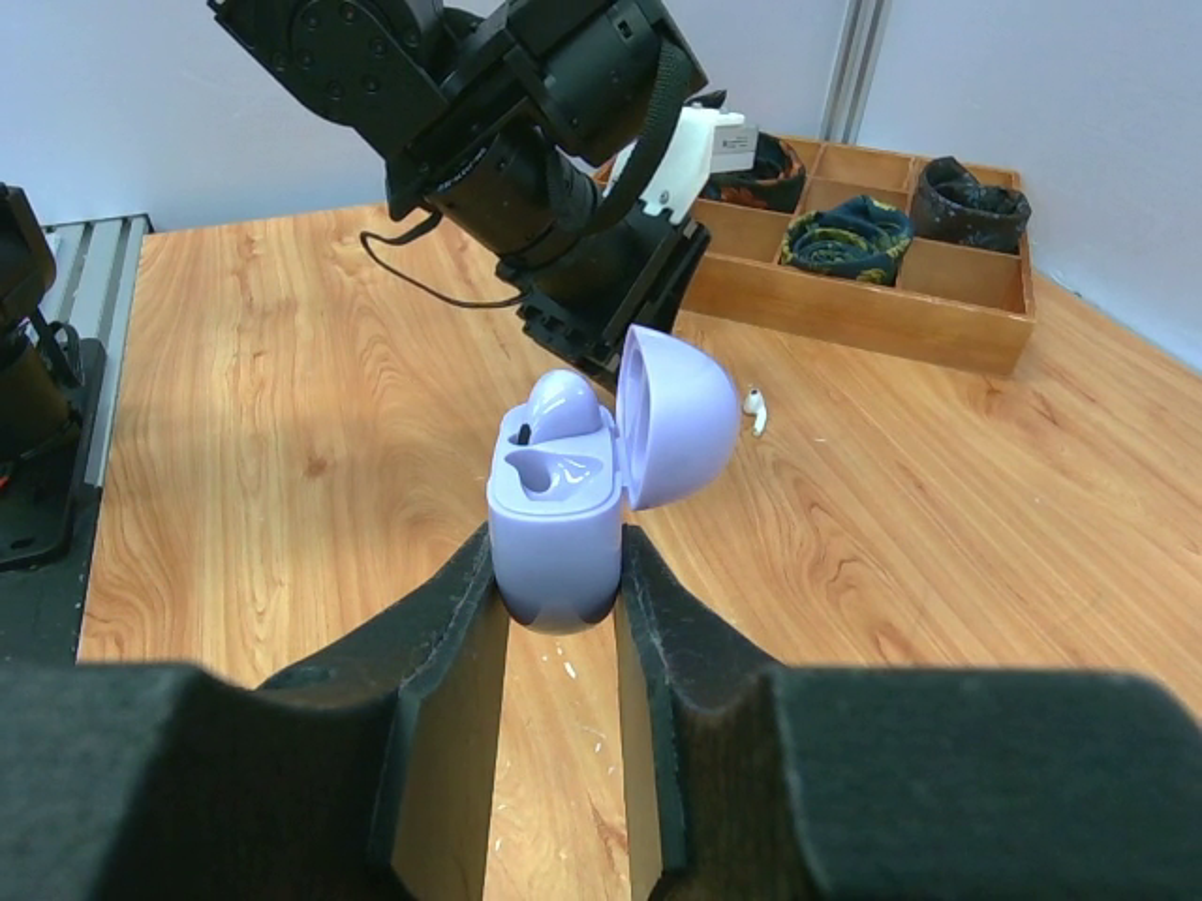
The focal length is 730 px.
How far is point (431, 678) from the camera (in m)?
0.075
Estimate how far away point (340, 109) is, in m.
0.273
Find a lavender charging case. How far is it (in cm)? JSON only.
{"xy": [556, 487], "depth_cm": 11.2}
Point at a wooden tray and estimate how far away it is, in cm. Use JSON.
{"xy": [958, 310], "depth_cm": 48.1}
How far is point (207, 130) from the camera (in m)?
0.622
